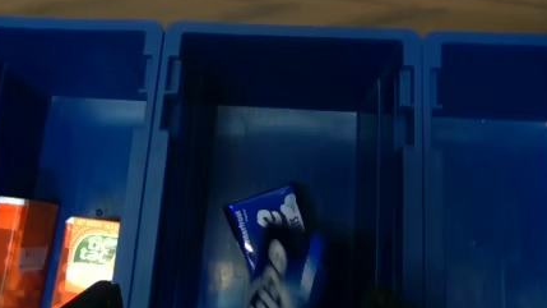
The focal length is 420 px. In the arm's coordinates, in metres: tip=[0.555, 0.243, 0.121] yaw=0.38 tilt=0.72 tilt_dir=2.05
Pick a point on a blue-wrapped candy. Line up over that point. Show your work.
Blue-wrapped candy: pixel (268, 261)
Spot straight below the gripper: (264, 268)
Gap right in the image ≈ 0.002 m
Gap up in the image ≈ 0.002 m
Image right, in the arm's axes = (cos(yaw), sin(yaw)) = (cos(0.38), sin(0.38)) = (0.929, 0.371)
Image up, in the arm's axes = (-sin(yaw), cos(yaw)) = (-0.371, 0.929)
Move = gap right × image right + gap up × image up = 0.002 × (0.929, 0.371) + 0.002 × (-0.371, 0.929) = (0.001, 0.003) m
Target = tip + move = (0.555, 0.243) + (0.001, 0.003) = (0.556, 0.246) m
Distance to move = √(0.001² + 0.003²) = 0.003 m
Lined up to begin with (within 0.02 m)? 0.003 < 0.02, so yes
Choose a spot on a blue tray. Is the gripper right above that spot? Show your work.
Blue tray: pixel (45, 27)
Spot straight below the gripper: (264, 268)
Gap right in the image ≈ -0.092 m
Gap up in the image ≈ 0.097 m
Image right, in the arm's axes = (cos(yaw), sin(yaw)) = (cos(0.38), sin(0.38)) = (0.929, 0.371)
Image up, in the arm's axes = (-sin(yaw), cos(yaw)) = (-0.371, 0.929)
Move = gap right × image right + gap up × image up = -0.092 × (0.929, 0.371) + 0.097 × (-0.371, 0.929) = (-0.121, 0.056) m
Target = tip + move = (0.555, 0.243) + (-0.121, 0.056) = (0.434, 0.299) m
Distance to move = √((-0.121)² + 0.056²) = 0.133 m
Lined up (within 0.02 m)? 0.133 ≥ 0.02, so no
